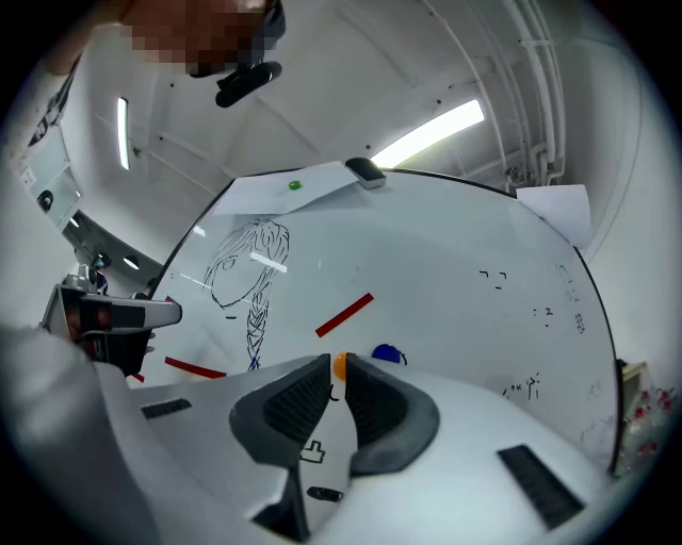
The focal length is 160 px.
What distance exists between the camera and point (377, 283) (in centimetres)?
20.2

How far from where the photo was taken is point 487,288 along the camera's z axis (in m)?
0.186

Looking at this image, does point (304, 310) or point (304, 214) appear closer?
point (304, 310)

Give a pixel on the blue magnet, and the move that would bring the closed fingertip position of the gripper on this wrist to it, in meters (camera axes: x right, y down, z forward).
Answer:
(389,354), offset (0.058, 0.028, 0.043)

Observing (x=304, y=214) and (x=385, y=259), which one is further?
(x=304, y=214)

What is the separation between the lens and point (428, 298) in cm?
18.7

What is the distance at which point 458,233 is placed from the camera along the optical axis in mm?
245

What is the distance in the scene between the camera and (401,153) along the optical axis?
3.837 feet

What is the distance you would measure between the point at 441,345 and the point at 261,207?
38.1 centimetres

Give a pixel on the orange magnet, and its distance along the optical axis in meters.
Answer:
(339, 365), 0.152 meters

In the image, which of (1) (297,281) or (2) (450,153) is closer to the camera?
(1) (297,281)

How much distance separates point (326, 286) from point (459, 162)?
8.558 ft

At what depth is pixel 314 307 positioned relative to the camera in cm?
19.1

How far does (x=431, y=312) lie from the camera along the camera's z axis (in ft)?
0.581

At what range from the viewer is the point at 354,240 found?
24.5 centimetres

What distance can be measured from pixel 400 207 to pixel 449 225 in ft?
0.324

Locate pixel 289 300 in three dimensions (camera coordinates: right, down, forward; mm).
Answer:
(-64, 32, 197)

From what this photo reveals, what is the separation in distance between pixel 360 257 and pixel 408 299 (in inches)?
3.45

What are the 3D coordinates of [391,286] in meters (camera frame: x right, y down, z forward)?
(0.067, 0.014, 0.199)
